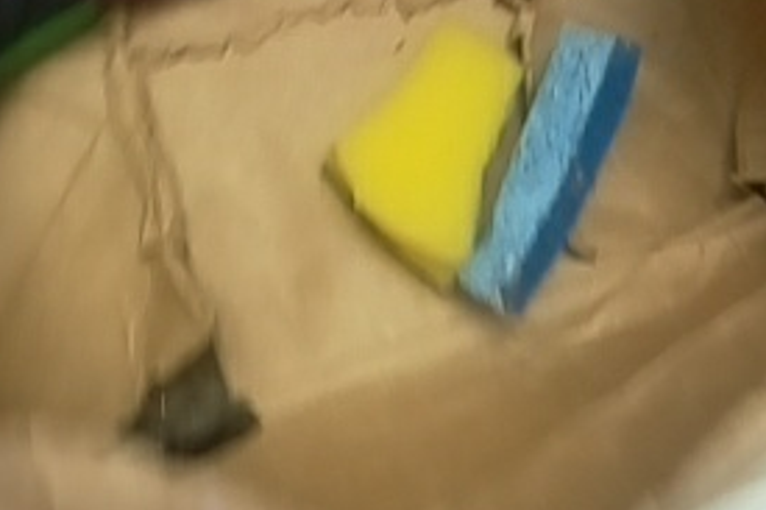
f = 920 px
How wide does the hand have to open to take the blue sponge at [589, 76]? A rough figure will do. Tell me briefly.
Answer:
Around 2 cm, I'd say.
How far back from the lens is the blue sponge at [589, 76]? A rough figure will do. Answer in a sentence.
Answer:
It's about 22 cm away.
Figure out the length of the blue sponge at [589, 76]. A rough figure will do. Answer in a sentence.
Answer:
It measures roughly 7 cm.
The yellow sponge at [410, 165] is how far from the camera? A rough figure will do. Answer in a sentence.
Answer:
It's 23 cm away.
